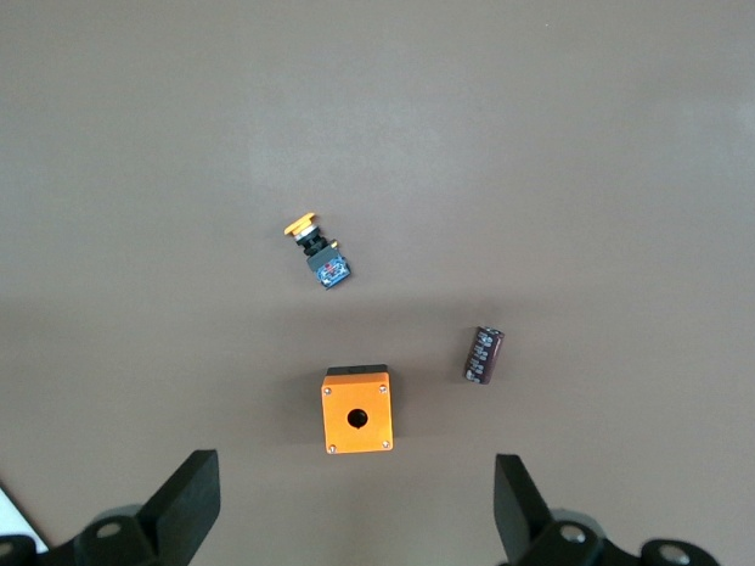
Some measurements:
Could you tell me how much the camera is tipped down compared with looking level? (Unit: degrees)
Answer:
82
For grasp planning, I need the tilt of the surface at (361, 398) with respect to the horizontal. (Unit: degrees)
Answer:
3
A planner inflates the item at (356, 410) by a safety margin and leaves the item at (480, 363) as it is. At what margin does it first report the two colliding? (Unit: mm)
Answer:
90
